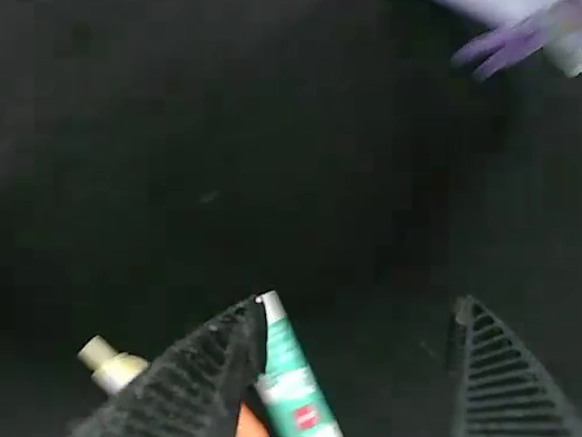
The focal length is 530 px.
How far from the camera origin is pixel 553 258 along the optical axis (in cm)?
29.0

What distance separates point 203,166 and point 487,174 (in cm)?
15.4

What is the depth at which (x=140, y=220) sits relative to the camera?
9.23 inches

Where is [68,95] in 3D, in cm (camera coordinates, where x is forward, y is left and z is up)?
(23.6, 9.6, 5.3)

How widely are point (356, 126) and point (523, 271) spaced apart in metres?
0.119

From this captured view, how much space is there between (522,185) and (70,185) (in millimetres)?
232

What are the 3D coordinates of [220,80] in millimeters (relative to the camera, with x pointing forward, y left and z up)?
(258, 34, 66)

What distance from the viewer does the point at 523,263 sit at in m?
0.283

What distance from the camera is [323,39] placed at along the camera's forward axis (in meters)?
0.281

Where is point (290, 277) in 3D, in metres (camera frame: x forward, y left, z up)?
(0.246, 0.000, -0.027)

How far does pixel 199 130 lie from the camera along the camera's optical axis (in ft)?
0.822

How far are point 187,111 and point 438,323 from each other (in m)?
0.158

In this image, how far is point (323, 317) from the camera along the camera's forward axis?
24.6 cm

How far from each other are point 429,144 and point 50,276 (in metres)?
0.193

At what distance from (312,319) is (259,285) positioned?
0.096 ft

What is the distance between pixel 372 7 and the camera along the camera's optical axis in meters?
0.295

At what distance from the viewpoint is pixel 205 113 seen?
0.829 feet

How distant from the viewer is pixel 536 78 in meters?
0.315
